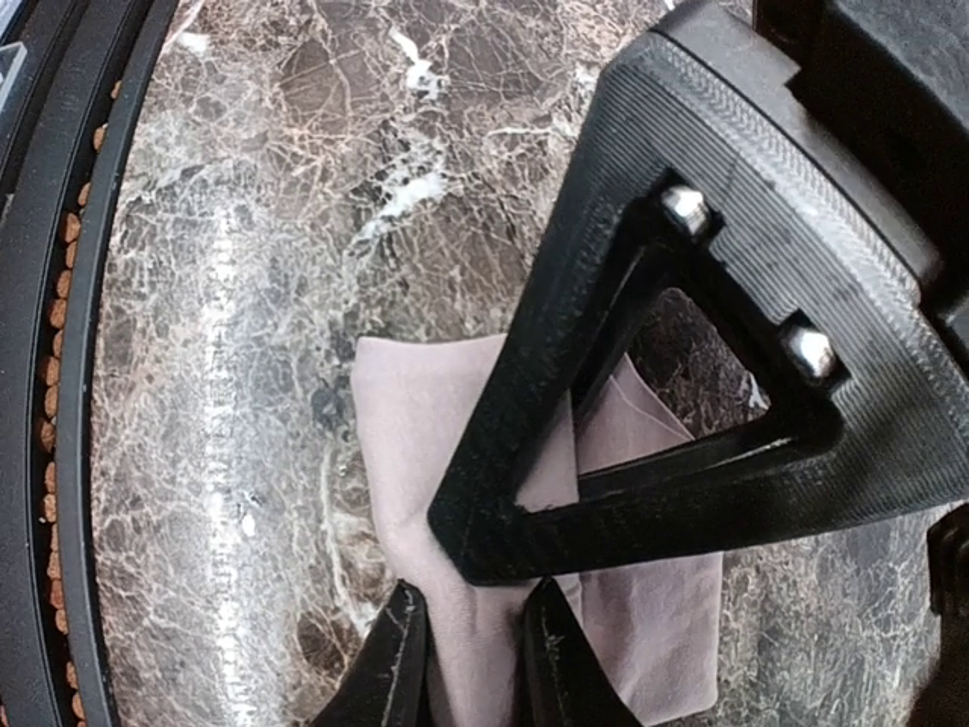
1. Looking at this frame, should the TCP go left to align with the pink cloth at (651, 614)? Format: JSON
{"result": false}
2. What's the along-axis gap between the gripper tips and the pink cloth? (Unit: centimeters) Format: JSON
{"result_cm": 1.1}
